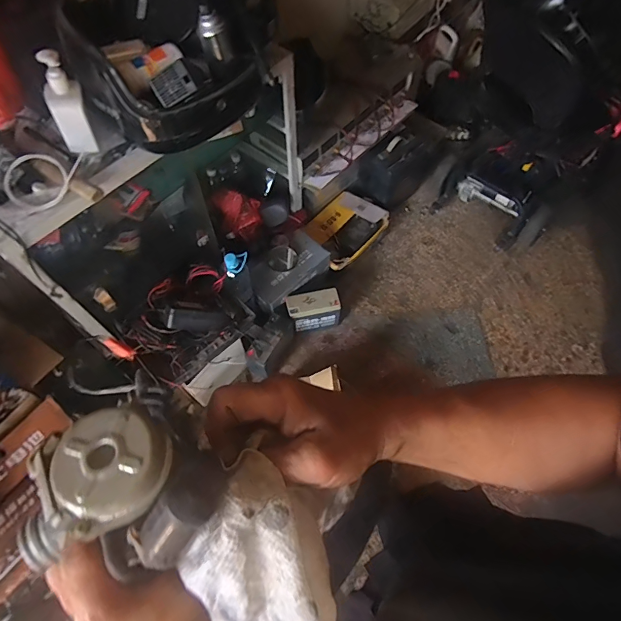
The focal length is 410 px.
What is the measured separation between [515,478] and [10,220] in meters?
0.867

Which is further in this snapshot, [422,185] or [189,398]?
[422,185]

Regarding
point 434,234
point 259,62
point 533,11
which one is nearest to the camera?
point 259,62

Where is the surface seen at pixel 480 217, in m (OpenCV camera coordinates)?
(0.697, -0.381, 1.658)

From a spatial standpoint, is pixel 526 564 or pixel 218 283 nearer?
pixel 526 564

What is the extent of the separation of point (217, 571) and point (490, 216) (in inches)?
67.59

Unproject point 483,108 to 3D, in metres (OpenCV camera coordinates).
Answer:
(0.608, -0.706, 1.420)

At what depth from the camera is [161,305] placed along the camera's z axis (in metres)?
1.103

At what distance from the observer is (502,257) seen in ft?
5.179

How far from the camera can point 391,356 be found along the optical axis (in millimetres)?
1441

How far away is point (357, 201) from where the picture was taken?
5.029ft

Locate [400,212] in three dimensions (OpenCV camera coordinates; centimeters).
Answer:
(37.1, -40.1, 166.7)

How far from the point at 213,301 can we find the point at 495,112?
1.104 meters

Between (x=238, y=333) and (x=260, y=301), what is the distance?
296mm

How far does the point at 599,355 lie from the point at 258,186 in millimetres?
1339

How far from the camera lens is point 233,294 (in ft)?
3.871

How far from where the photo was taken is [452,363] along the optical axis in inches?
54.79

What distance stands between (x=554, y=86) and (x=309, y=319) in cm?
96.2

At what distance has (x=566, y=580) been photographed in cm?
21.9

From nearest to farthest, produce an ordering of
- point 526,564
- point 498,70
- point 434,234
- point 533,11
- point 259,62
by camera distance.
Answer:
1. point 526,564
2. point 259,62
3. point 533,11
4. point 498,70
5. point 434,234

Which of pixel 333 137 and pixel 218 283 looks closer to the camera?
pixel 218 283

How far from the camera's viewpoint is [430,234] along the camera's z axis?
1.628 m

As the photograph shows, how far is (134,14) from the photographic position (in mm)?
795
